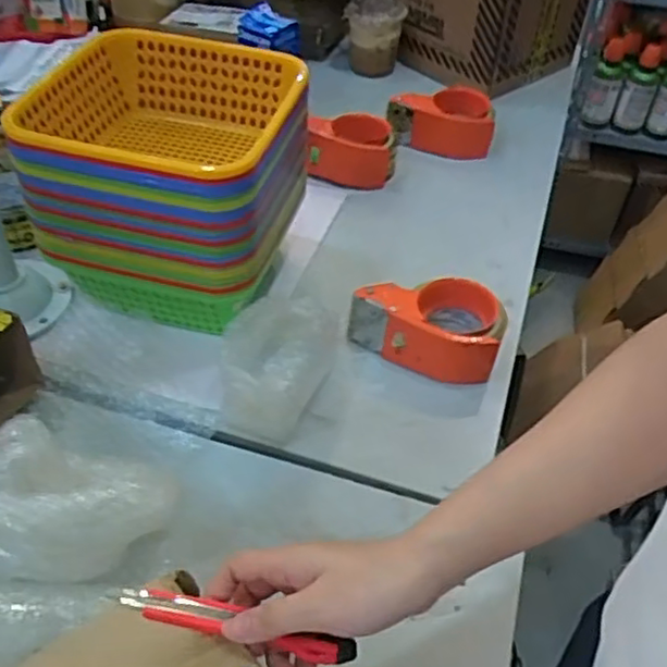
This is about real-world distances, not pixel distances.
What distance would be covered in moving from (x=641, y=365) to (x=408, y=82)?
920mm

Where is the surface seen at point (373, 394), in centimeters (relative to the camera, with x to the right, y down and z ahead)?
(3.9, 5.9, 69.3)

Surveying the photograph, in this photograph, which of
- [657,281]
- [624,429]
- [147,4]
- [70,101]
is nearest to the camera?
[624,429]

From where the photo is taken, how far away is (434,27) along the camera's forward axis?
1141 mm

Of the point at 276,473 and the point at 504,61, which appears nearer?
the point at 276,473

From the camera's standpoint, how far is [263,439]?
25.21 inches

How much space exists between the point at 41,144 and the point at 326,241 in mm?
365

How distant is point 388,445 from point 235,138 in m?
0.351

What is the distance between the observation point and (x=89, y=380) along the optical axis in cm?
66.6

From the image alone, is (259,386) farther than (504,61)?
No

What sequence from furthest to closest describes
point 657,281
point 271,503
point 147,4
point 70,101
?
1. point 657,281
2. point 147,4
3. point 70,101
4. point 271,503

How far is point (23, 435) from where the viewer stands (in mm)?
496

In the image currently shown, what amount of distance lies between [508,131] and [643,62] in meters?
0.805

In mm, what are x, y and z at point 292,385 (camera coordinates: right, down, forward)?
(-35, 45, 613)

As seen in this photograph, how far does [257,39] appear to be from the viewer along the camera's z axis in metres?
0.921

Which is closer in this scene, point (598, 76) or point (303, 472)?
point (303, 472)

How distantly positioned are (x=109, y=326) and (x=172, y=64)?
0.277m

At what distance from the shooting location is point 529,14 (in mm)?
1088

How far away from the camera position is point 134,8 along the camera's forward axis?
41.77 inches

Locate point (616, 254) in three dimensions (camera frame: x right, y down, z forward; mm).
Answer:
(723, -203, 1837)

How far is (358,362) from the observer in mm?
722

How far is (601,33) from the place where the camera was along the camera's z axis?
62.58 inches
